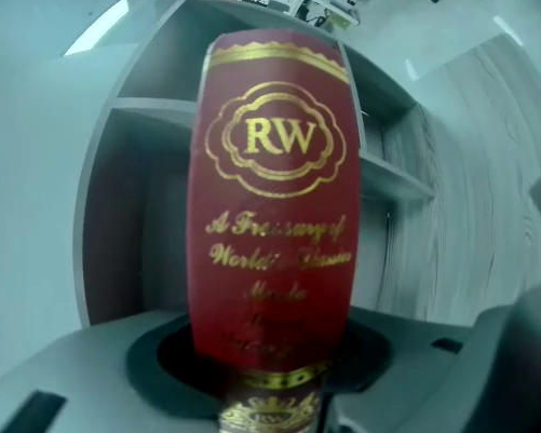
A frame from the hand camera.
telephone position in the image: no telephone in view
book (x, y): (280, 192)
